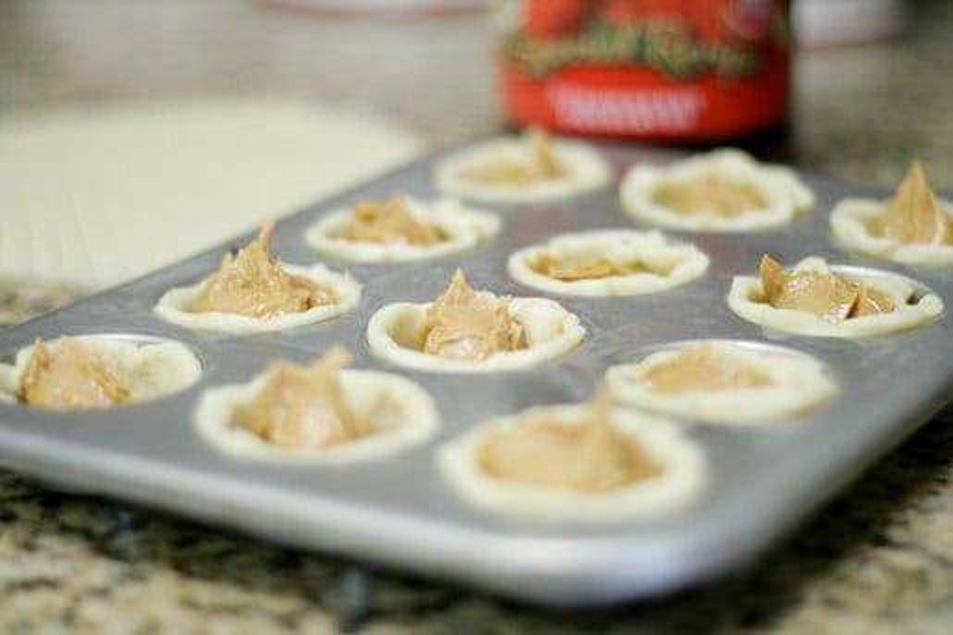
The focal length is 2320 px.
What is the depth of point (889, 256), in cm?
61.6
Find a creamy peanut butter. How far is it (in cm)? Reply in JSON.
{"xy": [569, 452], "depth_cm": 46.0}
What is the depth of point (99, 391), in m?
0.520
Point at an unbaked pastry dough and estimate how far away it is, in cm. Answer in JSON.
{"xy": [580, 502], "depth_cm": 44.3}
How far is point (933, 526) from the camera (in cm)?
50.3
